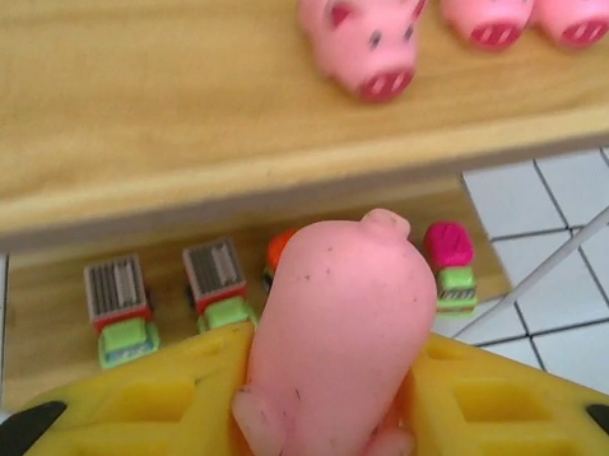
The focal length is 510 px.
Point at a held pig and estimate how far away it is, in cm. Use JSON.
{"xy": [336, 305], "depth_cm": 7.0}
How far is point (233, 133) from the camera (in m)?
0.139
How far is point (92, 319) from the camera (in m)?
0.236
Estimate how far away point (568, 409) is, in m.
0.063
